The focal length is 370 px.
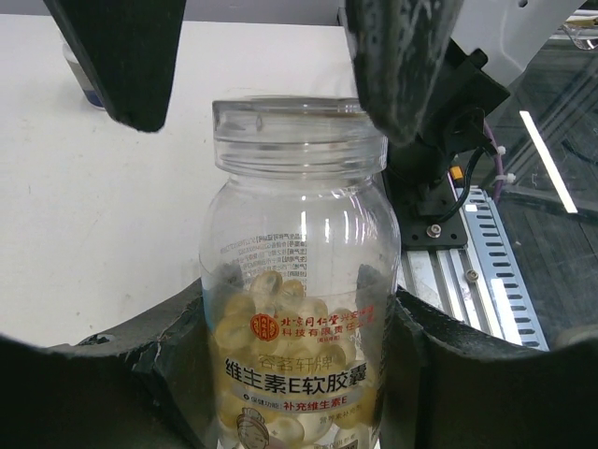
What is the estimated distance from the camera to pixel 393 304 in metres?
0.098

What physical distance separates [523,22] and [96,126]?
404 mm

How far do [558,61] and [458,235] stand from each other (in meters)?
0.372

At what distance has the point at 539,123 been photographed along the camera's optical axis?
1.501 ft

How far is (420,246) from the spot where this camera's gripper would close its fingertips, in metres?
0.234

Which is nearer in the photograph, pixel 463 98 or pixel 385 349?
pixel 385 349

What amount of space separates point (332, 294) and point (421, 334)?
21mm

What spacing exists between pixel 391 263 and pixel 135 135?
38.2 centimetres

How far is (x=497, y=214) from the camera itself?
1.257ft

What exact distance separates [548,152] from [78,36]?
49.8 centimetres

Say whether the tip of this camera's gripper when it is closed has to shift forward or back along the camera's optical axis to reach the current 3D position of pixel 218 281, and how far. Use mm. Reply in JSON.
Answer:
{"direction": "back", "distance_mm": 65}

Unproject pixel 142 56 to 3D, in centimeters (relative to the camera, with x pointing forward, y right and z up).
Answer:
(9.5, -4.1, 4.5)

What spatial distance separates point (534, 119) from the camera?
46.1 centimetres

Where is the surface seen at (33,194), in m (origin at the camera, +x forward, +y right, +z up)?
(0.351, -0.258, 0.033)

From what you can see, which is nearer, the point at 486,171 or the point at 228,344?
the point at 228,344

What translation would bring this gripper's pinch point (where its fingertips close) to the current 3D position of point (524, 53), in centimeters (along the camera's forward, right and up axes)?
(10.4, 15.7, 14.0)

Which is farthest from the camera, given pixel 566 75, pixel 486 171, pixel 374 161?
pixel 566 75

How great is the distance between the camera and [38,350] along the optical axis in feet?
0.137

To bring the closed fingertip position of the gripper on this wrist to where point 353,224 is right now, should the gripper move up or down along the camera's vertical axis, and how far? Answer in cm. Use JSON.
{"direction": "up", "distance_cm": 1.9}

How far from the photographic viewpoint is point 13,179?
0.358 meters

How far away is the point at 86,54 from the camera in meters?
0.083

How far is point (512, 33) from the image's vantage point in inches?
9.58

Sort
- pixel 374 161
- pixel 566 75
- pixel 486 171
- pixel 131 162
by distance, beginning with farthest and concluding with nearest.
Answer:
pixel 566 75 → pixel 486 171 → pixel 131 162 → pixel 374 161

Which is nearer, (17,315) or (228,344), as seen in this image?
(228,344)

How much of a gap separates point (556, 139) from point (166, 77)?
49.7 cm

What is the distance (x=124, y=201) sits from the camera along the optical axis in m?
0.355

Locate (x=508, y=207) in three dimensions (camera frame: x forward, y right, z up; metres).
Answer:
(0.389, 0.224, 0.022)
